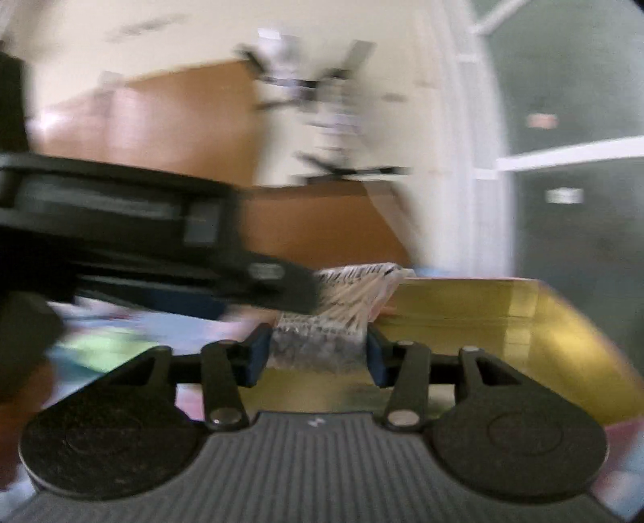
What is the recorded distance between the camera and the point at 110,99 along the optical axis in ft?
1.870

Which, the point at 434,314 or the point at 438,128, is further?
the point at 438,128

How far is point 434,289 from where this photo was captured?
0.394 metres

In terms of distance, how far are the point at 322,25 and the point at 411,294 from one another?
2.161 feet

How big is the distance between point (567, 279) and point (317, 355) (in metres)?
0.398

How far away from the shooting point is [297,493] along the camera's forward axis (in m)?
0.039

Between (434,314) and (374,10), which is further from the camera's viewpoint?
(374,10)

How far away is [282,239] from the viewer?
62.3cm

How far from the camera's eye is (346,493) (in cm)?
3.9

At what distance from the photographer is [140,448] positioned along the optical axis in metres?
0.043

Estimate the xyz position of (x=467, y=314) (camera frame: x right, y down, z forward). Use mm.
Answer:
(217, 80, 381)

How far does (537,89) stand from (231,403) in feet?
1.679

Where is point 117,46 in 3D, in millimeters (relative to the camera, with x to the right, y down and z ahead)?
(-565, -606, 553)

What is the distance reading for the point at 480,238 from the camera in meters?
0.590

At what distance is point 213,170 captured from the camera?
0.604 m

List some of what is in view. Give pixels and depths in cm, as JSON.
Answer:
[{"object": "gold tin", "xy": [523, 322], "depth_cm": 32.8}]

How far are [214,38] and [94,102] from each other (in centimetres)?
37.0

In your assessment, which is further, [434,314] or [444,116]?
[444,116]
